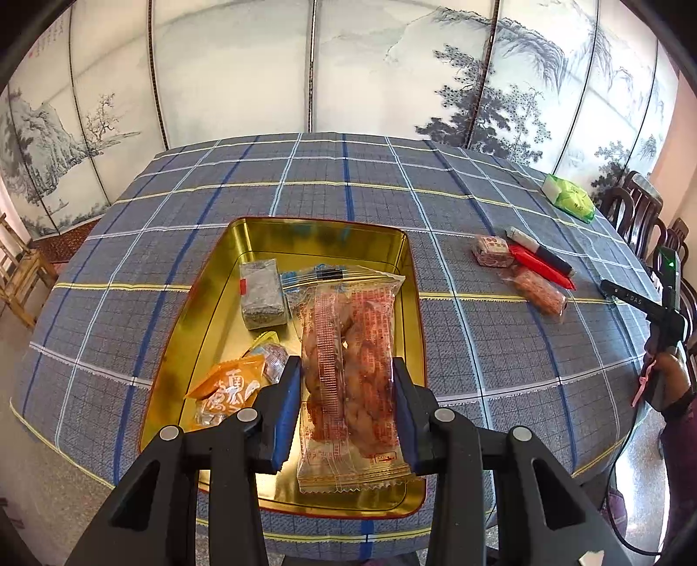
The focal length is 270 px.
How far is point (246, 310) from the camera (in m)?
0.20
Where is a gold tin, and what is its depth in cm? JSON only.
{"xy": [204, 304], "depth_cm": 21.0}
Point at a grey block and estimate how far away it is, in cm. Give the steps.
Location: (261, 293)
Opposite edges: (240, 298), (282, 290)
Size in pixels = sqrt((282 - 240)**2 + (298 - 290)**2) = 43 px
Actual size ~ 3.6 cm
Distance = focal length * actual size / size in pixels = 270 * 3.6 / 43 = 22.6 cm
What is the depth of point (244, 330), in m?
0.23
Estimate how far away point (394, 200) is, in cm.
37.4
